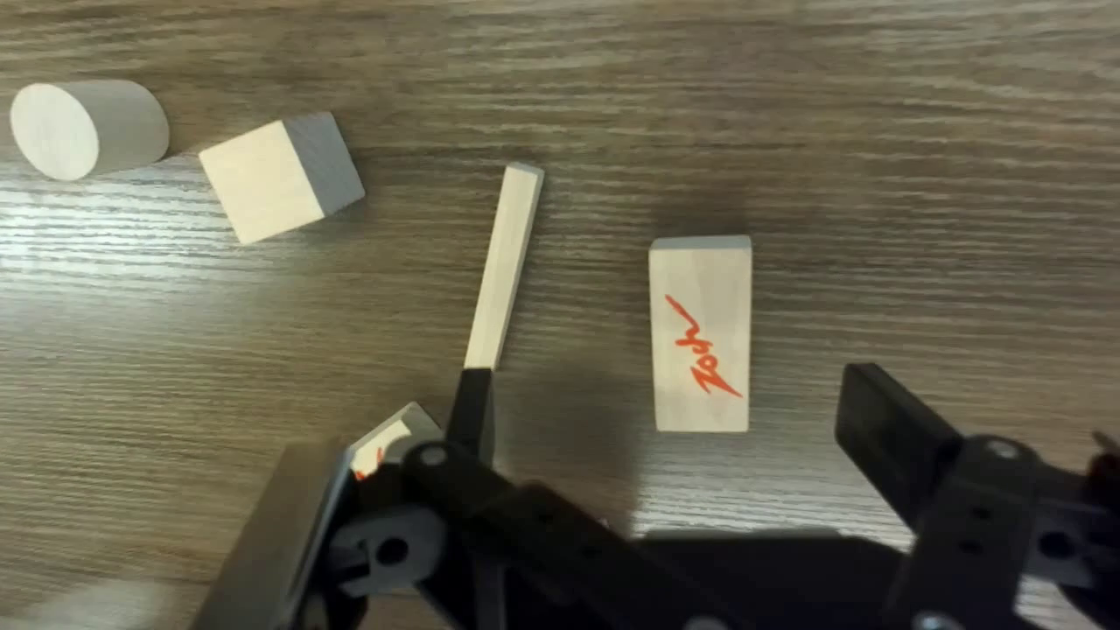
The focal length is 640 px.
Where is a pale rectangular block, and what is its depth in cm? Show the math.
Location: (697, 263)
Opposite edges: (700, 237), (700, 430)
Size in pixels = 430 - 237 = 193 px
Physical size ≈ 5.9 cm
Depth = focal length × physical size / size in pixels = 640 × 5.9 / 193 = 19.6 cm
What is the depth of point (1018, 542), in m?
0.088
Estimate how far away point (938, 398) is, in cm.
19.6
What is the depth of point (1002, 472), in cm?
11.1
